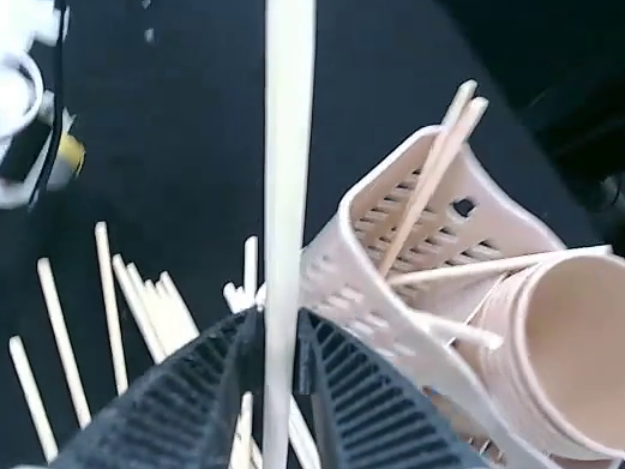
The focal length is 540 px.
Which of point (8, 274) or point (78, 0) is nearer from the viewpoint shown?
point (8, 274)

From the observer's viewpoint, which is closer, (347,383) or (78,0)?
(347,383)

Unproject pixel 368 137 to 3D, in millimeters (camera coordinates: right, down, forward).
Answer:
(43, -74, 416)

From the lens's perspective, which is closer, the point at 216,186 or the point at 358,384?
the point at 358,384

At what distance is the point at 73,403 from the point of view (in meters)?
0.299

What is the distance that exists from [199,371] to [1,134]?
0.959 ft

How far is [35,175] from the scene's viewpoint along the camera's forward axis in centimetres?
32.9

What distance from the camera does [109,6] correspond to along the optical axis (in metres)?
0.379

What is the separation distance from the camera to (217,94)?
38.3 cm

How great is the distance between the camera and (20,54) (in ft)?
1.144

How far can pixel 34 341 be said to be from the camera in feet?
0.993

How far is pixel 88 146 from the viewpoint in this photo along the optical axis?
343 mm

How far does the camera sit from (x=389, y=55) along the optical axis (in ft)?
1.468

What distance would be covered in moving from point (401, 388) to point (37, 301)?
270 mm

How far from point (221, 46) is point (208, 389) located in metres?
0.343

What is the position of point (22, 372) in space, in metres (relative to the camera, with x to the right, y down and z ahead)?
(-0.157, 0.075, 0.296)
